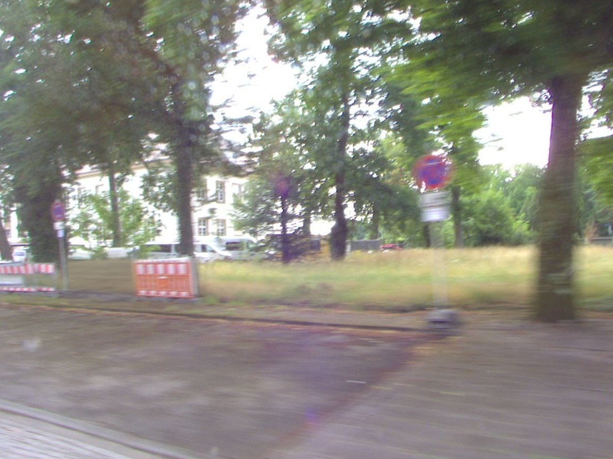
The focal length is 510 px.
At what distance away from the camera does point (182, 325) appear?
10.1 m

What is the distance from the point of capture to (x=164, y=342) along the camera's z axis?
852 cm

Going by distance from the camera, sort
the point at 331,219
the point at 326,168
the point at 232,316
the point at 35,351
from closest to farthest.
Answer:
the point at 35,351
the point at 232,316
the point at 326,168
the point at 331,219

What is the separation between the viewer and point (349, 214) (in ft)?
116

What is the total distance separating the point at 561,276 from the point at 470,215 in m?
36.7

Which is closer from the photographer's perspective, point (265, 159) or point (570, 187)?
point (570, 187)

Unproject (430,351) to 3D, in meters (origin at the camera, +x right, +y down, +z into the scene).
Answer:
(1.71, 1.63, 7.09)

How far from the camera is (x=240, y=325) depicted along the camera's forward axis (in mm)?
9912

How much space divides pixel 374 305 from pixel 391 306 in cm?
37

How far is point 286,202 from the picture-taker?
116 ft

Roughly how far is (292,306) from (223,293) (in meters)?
2.28

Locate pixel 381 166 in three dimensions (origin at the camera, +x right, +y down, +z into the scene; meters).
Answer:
(5.03, -4.06, 35.36)

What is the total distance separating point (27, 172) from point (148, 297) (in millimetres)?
7758

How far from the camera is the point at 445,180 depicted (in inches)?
341

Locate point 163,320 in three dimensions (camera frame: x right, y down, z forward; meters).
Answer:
(-3.09, 1.90, 10.92)

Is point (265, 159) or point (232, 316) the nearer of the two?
point (232, 316)

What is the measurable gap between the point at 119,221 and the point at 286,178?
432 inches

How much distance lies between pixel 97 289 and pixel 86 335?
20.8 ft

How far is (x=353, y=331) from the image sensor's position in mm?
9011

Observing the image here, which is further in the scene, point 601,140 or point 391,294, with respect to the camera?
point 601,140

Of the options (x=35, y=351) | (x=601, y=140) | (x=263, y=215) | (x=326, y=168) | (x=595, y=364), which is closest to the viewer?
(x=595, y=364)

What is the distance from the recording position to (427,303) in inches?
419

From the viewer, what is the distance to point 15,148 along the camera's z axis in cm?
1905
